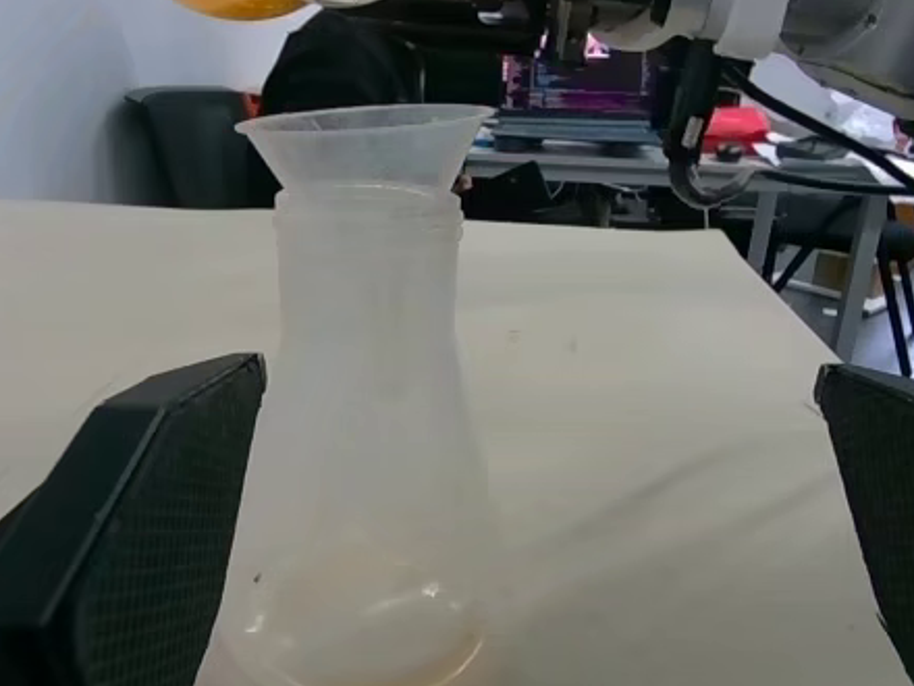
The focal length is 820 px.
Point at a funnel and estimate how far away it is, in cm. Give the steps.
Location: (412, 146)
Edge pixels: (261, 153), (471, 147)
Size in pixels = √((471 - 261)² + (153 - 147)²) = 210 px
Actual size ≈ 4.3 cm
Distance from the camera = focal length × actual size / size in pixels = 820 × 4.3 / 210 = 16.8 cm
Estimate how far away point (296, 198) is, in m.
0.17
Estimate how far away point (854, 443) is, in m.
0.10
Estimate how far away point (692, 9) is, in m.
0.24
